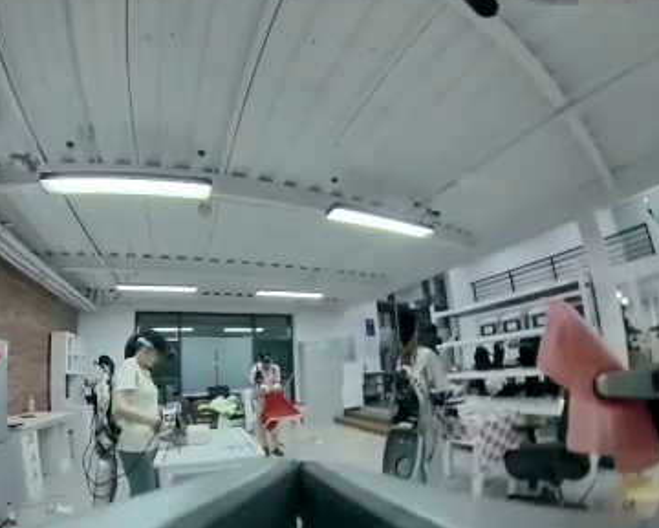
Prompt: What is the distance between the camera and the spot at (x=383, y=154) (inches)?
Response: 91.4

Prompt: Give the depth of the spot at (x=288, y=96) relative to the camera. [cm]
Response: 171.1

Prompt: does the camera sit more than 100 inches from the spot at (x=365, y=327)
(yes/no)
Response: Yes.

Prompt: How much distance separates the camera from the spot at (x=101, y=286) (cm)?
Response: 400.5

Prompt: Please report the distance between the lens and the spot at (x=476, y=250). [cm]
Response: 396.2

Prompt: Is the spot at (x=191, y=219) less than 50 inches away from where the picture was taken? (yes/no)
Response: No.

